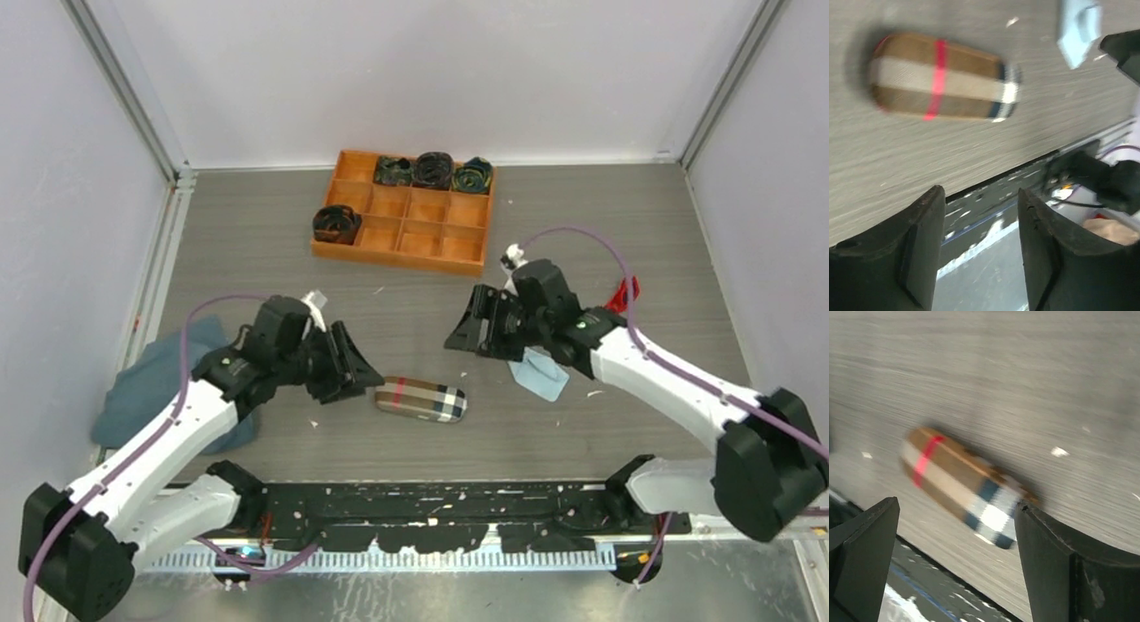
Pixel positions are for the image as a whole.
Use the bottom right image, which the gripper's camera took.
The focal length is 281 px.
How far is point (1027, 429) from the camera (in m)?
0.233
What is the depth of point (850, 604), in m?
0.087
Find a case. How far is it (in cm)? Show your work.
Location: (963, 483)
Edge pixels: (945, 509), (985, 458)
Size in the image = sqrt((985 - 945)^2 + (509 - 458)^2) = 65 px
True size ≈ 6.0 cm
Depth = focal length * true size / size in the image = 281 * 6.0 / 65 = 25.9 cm
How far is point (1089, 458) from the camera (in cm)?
20.7
